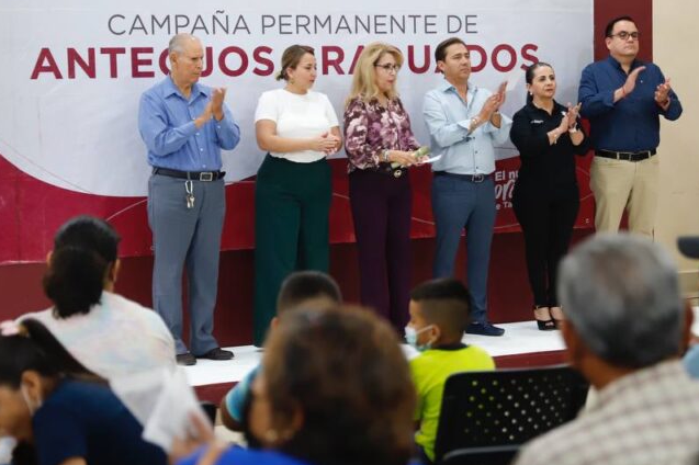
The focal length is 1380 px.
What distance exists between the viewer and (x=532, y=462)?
1.72 metres

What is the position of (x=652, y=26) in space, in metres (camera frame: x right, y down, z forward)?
(1.84, -1.25, 8.36)

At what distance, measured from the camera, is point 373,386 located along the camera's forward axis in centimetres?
172

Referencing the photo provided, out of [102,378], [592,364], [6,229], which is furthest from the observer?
[6,229]

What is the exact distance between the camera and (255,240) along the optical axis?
687 centimetres

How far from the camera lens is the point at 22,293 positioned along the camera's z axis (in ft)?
21.0

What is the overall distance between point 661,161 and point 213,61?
3.66 m

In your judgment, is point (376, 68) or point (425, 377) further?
point (376, 68)

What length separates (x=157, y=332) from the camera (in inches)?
133

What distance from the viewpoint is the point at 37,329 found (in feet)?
9.33

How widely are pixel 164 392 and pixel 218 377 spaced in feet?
14.6

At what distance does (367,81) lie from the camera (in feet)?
22.2

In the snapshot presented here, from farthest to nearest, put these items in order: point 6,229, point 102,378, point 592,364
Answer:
1. point 6,229
2. point 102,378
3. point 592,364

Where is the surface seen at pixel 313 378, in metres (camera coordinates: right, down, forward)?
(-0.04, 0.18, 1.72)

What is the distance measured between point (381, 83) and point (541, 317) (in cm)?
157

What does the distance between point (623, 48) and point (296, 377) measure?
5919 millimetres

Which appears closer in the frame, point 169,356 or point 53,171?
point 169,356

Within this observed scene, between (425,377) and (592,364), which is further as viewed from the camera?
(425,377)

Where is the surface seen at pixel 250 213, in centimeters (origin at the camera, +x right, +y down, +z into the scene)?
(-49, -10, 694)

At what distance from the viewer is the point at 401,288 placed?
6950 millimetres

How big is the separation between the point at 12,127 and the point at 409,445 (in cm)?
496

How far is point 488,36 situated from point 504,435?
4118 millimetres

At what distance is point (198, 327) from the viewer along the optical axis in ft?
21.7
